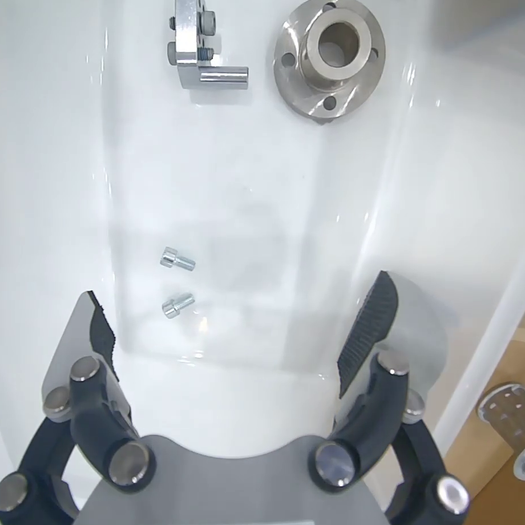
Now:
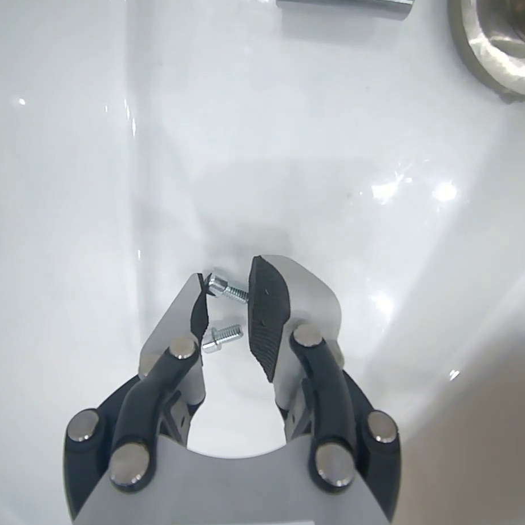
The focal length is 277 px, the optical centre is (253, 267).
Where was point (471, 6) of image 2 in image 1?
[283, 77]
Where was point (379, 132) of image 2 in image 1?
[255, 151]
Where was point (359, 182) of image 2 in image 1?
[251, 183]
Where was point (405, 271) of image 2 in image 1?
[295, 240]
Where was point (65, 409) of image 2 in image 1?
hidden
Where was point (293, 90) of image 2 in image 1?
[200, 132]
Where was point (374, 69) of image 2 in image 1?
[243, 116]
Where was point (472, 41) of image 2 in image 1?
[289, 96]
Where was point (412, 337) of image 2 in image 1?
[315, 291]
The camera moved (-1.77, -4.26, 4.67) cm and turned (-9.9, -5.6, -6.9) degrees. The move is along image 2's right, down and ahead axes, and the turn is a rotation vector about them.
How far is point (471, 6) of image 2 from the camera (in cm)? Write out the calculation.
Same point in image 1: (283, 77)
Lens distortion: too large to triangulate
Depth: about 5.9 cm
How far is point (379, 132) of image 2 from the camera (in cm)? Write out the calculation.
Same point in image 1: (255, 151)
Lens distortion: too large to triangulate
Depth: about 9.0 cm
